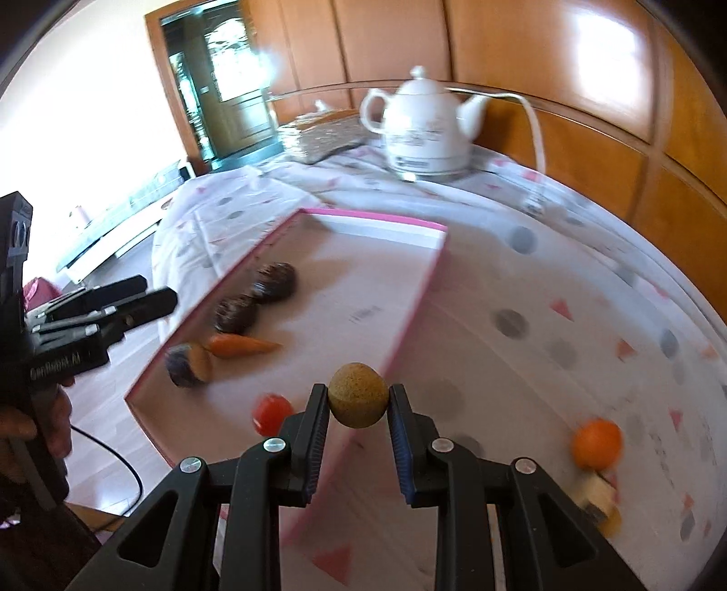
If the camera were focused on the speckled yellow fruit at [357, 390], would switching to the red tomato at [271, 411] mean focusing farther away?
Yes
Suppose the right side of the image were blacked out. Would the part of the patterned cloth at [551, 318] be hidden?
Yes
